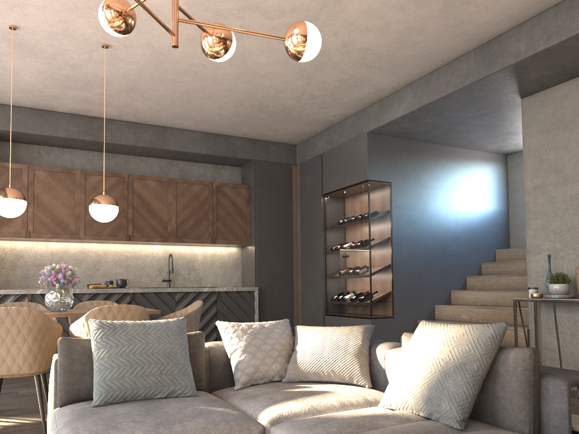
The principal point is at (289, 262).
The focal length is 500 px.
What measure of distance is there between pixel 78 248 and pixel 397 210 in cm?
405

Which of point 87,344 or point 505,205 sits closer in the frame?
point 87,344

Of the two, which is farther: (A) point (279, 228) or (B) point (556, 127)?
(A) point (279, 228)

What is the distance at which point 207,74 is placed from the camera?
194 inches

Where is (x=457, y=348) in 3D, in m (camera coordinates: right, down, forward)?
(0.72, 0.37, 2.13)

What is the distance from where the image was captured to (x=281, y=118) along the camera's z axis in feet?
20.5

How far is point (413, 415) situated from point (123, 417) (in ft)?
4.14

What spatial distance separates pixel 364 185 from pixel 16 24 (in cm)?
376

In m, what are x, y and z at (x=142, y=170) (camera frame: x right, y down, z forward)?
(-2.01, -1.26, 6.82)

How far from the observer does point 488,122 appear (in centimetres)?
558

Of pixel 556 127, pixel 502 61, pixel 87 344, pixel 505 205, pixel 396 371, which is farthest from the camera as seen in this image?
pixel 505 205

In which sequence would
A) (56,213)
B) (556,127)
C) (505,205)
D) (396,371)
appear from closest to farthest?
(396,371) → (556,127) → (56,213) → (505,205)

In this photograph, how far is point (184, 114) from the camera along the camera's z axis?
19.9 ft

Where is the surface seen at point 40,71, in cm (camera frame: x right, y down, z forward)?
(-241, -185, 483)

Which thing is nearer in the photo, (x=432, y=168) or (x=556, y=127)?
(x=556, y=127)

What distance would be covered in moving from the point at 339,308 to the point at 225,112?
2.80 meters

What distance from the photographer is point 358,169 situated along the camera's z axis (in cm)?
601

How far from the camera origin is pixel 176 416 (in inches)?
87.4

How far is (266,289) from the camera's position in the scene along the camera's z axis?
23.1 feet

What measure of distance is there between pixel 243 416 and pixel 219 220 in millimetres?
4854

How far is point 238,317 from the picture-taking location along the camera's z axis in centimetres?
676

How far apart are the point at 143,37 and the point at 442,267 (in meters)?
4.28

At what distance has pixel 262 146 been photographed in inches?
281
